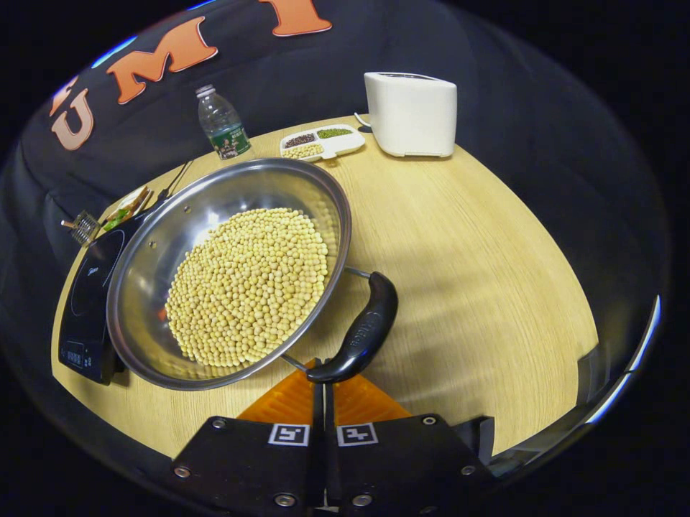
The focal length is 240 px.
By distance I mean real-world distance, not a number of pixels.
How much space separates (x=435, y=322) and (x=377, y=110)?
31.9 cm

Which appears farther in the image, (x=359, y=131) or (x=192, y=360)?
(x=359, y=131)

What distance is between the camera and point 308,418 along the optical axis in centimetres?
7.4

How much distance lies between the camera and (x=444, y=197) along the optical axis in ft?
0.827

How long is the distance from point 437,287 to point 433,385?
0.090 meters

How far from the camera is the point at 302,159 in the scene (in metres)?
0.319

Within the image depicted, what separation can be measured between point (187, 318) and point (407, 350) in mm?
201

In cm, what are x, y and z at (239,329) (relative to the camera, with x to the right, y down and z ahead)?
(-8.6, 6.7, 16.7)

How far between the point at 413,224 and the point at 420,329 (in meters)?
0.122

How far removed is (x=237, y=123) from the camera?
26.2cm

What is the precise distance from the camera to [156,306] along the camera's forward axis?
0.185m

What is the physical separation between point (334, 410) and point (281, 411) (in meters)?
0.024

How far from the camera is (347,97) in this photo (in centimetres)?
49.2

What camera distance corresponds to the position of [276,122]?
52.5 centimetres

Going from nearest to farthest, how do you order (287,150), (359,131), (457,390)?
1. (457,390)
2. (287,150)
3. (359,131)

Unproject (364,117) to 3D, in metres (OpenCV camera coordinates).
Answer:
(0.059, -0.406, 0.479)

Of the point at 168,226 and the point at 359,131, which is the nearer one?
the point at 168,226

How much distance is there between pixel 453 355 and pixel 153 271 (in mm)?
320

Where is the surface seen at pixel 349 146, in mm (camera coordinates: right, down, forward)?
(12, -203, 328)

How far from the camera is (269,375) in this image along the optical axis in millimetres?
152

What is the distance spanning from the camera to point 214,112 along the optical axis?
225 mm

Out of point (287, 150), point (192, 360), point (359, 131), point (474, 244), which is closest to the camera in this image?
point (192, 360)

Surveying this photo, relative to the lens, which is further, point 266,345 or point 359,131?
point 359,131
